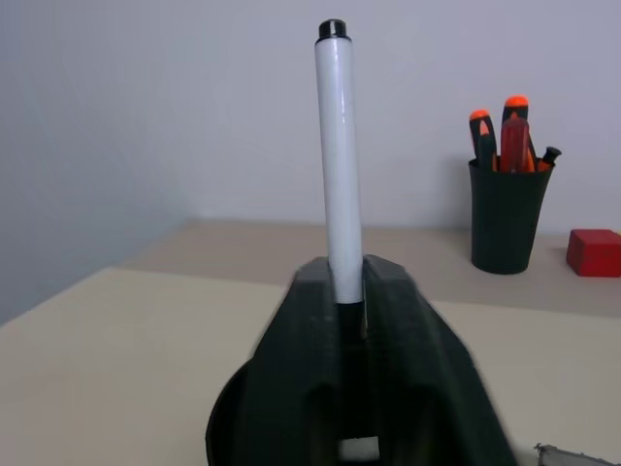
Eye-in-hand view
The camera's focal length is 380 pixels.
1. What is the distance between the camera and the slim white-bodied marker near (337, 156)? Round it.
About 9 centimeters.
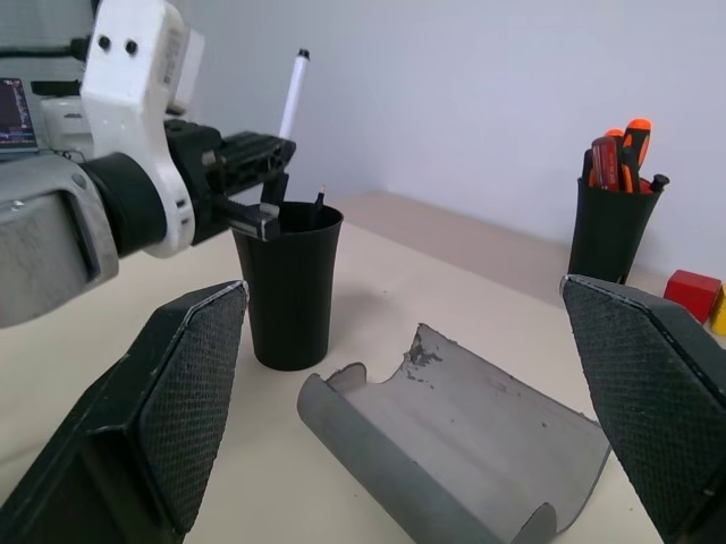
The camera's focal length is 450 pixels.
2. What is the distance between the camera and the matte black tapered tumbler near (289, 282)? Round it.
About 31 centimeters.
